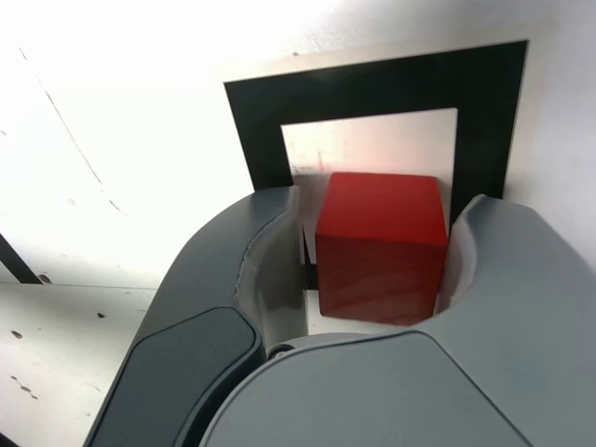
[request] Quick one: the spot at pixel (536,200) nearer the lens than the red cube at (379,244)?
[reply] No
